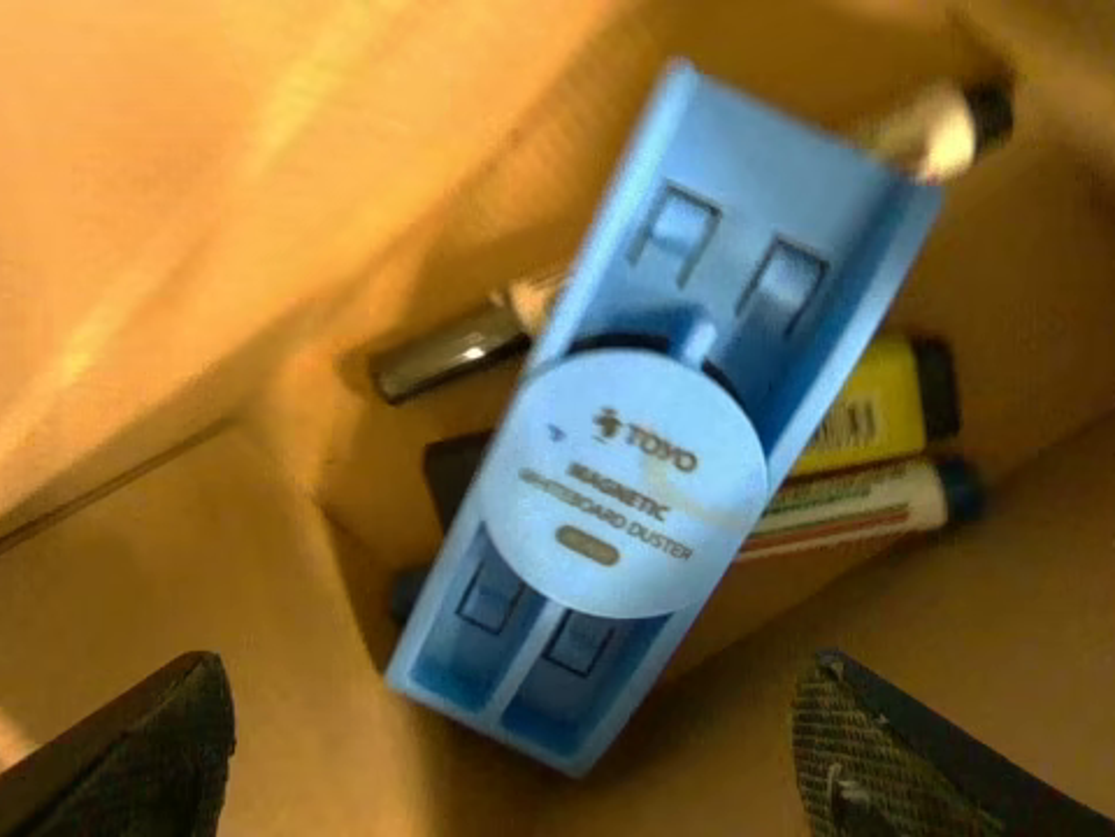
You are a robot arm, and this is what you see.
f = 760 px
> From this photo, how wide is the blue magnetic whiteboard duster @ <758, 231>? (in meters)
0.050 meters
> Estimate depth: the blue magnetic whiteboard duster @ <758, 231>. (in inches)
5.3 inches
